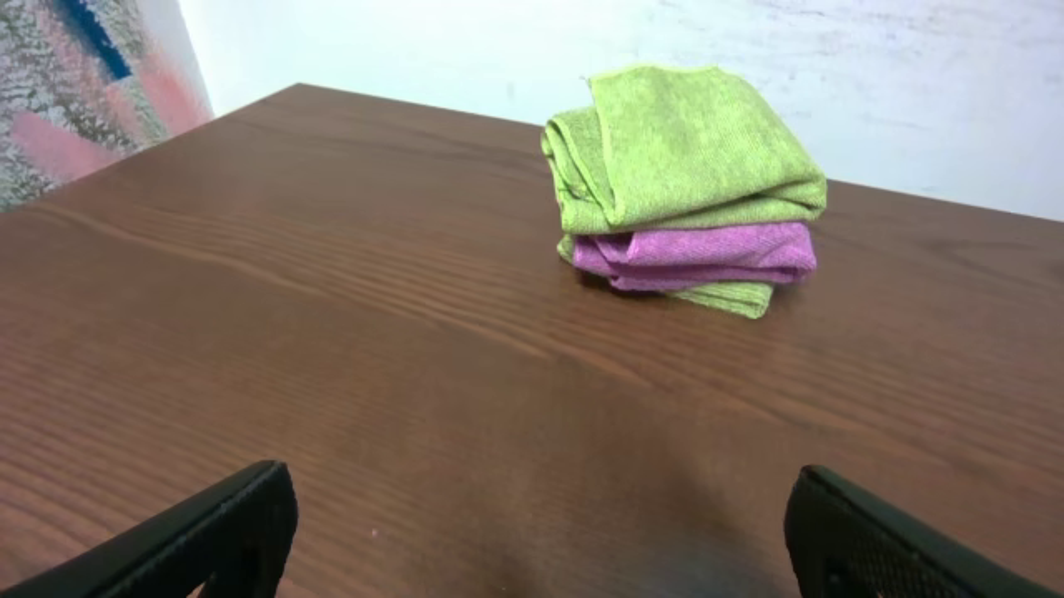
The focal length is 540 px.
> Figure out the length of the pink-purple cloth at [652, 259].
A: 84 millimetres B: 442 millimetres C: 254 millimetres D: 146 millimetres
D
> Tell me the distance from the viewpoint to the lime-green cloth at [740, 298].
A: 570 millimetres B: 361 millimetres
B
> Range to the pink-purple cloth at [652, 259]?
A: 323 millimetres B: 560 millimetres
A
> Kindly provide the distance between the lime-green cloth at [740, 298] and the pink-purple cloth at [652, 259].
A: 244 millimetres B: 140 millimetres C: 80 millimetres
C
